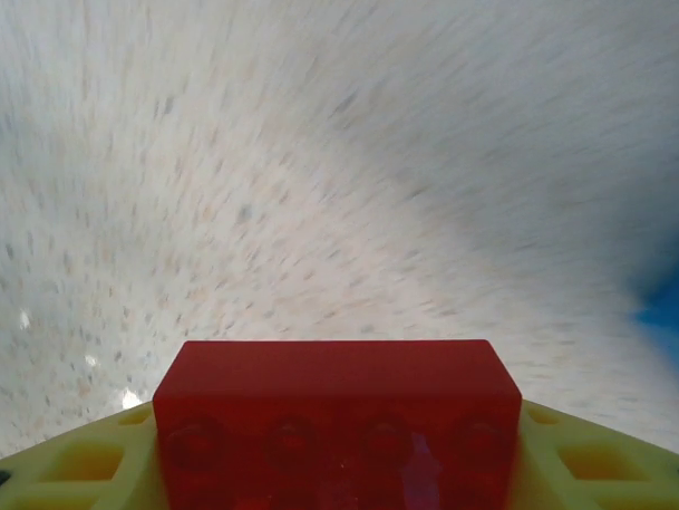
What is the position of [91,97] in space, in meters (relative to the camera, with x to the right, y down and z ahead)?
(-0.120, -0.076, 0.209)

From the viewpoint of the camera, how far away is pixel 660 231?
218 mm

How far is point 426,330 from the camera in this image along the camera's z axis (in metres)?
0.22

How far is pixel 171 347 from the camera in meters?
0.21

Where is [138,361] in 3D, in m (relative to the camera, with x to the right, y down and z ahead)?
(-0.099, 0.052, 0.211)

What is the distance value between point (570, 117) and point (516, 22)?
5.3cm

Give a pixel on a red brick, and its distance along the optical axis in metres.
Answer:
[332,430], 0.072 metres

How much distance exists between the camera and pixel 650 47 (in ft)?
0.71

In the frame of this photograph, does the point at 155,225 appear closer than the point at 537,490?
No

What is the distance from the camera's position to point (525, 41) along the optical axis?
21.5 centimetres

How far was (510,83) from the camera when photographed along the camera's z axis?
0.21 m

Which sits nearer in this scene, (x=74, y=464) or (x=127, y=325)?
(x=74, y=464)

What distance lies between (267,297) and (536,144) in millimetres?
153

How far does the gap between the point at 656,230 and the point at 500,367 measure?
0.19 meters

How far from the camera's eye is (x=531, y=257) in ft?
0.71

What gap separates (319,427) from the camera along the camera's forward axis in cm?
7.2

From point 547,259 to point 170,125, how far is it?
197mm
